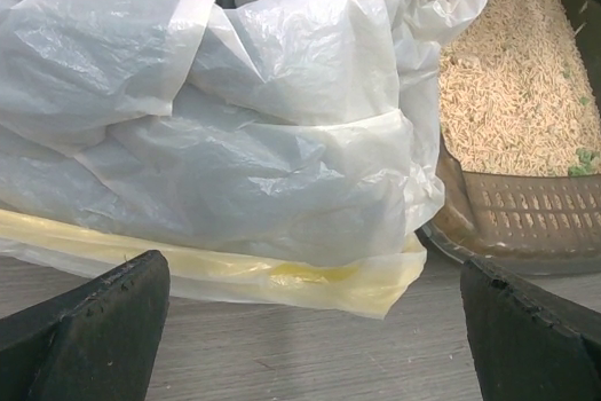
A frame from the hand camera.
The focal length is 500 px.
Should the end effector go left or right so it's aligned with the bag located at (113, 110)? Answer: left
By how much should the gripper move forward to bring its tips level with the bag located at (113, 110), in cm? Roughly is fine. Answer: 2
